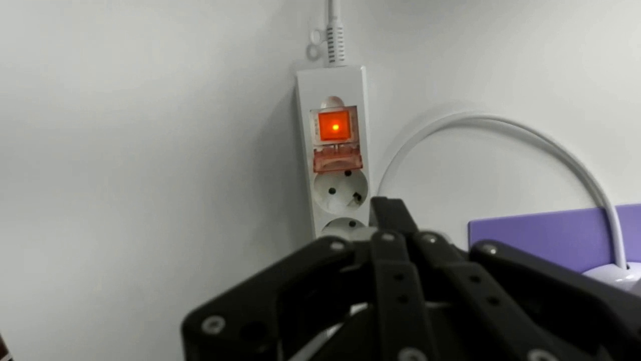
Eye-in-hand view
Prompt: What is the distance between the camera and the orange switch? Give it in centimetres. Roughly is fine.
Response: 27 centimeters

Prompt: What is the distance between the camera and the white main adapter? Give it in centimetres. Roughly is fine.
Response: 27 centimeters

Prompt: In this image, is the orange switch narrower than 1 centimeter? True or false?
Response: false

